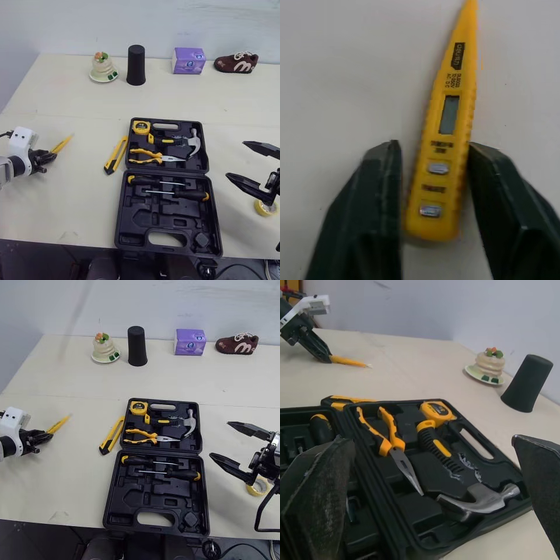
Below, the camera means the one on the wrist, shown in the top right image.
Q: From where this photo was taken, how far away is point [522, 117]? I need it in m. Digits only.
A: 0.105
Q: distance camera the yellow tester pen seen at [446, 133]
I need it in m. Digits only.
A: 0.091
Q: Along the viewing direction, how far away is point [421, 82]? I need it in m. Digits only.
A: 0.111
